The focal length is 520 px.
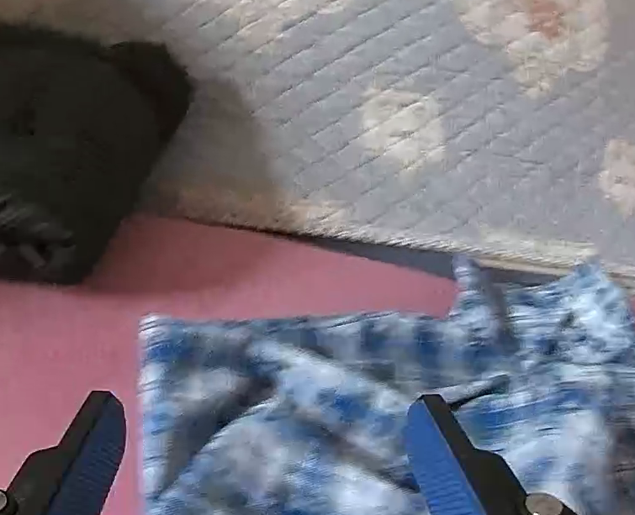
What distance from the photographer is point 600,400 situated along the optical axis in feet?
1.095

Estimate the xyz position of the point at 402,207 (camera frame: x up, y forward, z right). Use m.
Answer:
(0.049, 0.504, 0.084)

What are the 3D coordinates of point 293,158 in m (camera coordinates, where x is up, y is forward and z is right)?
(0.097, 0.499, -0.023)

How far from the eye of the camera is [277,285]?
39.1 cm

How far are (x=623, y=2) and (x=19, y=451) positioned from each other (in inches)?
27.80

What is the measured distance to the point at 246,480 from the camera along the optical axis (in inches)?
8.91

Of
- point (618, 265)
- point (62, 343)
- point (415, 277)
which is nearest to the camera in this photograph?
point (62, 343)

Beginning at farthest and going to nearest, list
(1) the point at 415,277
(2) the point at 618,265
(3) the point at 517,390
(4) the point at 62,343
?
1. (2) the point at 618,265
2. (1) the point at 415,277
3. (3) the point at 517,390
4. (4) the point at 62,343

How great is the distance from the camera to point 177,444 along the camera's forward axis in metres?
0.234

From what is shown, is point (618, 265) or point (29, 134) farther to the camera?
point (618, 265)

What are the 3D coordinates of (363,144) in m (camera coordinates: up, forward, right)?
(0.113, 0.510, 0.048)

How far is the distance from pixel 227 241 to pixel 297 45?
0.712ft

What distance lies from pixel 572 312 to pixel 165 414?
1.212 feet

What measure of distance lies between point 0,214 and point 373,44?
384 millimetres

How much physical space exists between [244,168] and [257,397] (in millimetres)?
275

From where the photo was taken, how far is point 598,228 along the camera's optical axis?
0.549 m

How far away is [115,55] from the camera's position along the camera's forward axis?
38.4cm

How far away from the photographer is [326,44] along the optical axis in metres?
0.490

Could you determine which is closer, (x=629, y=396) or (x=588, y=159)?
(x=629, y=396)

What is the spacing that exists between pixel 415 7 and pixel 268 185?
24.0 cm

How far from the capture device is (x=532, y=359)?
0.396 meters

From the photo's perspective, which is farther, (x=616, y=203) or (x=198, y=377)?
(x=616, y=203)

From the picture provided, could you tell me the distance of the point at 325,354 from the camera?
13.38 inches
